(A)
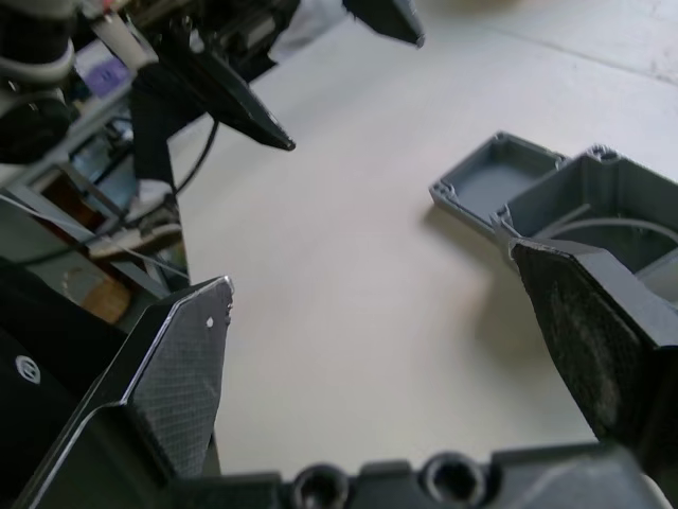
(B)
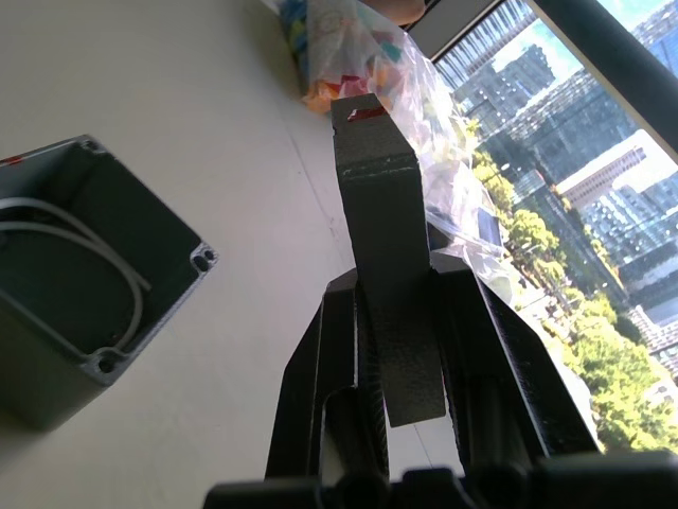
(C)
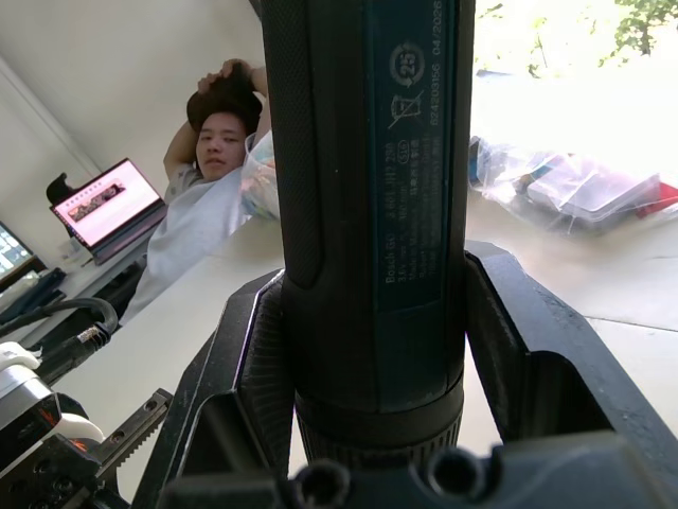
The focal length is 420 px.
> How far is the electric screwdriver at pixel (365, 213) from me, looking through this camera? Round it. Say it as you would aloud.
six centimetres
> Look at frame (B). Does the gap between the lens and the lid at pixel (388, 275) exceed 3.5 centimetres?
yes
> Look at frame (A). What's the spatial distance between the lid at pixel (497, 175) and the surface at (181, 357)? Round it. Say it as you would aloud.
twenty-seven centimetres
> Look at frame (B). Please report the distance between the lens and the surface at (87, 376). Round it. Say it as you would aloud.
eleven centimetres
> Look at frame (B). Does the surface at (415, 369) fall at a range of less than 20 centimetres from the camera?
yes
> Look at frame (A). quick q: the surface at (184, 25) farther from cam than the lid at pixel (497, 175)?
no
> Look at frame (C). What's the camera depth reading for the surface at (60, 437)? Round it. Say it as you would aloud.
seventeen centimetres
